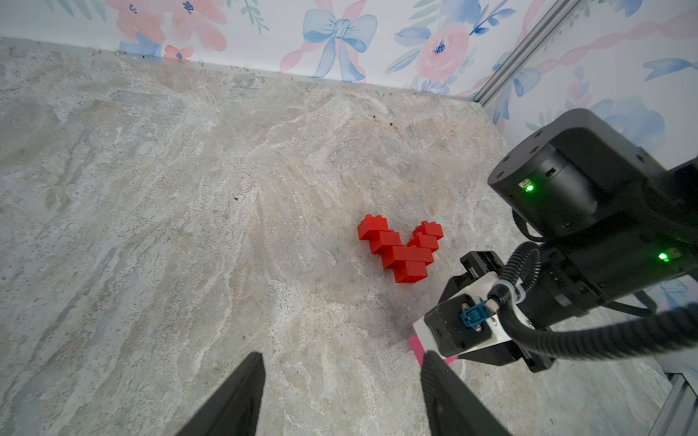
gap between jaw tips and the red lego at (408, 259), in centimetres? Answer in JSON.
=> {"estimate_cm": 24}
